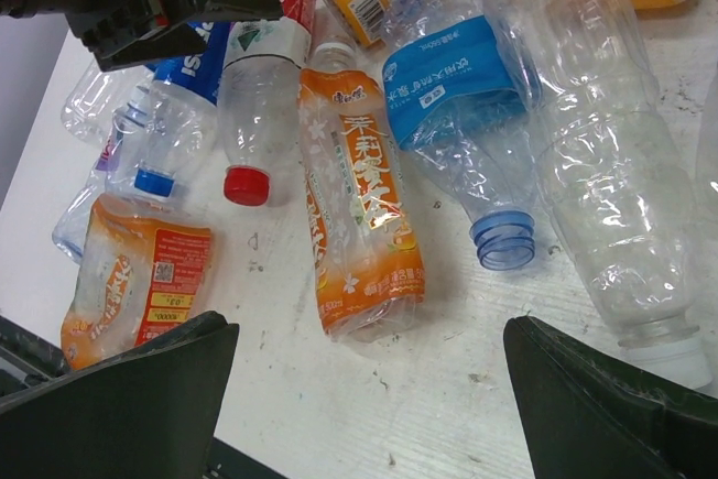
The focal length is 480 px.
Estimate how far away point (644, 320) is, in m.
0.201
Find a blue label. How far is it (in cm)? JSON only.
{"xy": [444, 68], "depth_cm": 28.9}
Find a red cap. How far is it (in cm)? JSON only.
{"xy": [246, 189], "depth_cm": 33.9}
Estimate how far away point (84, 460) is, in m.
0.074
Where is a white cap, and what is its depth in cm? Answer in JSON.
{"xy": [674, 360], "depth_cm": 19.6}
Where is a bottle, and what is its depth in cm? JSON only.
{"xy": [269, 44], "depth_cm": 34.7}
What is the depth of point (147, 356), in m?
0.100
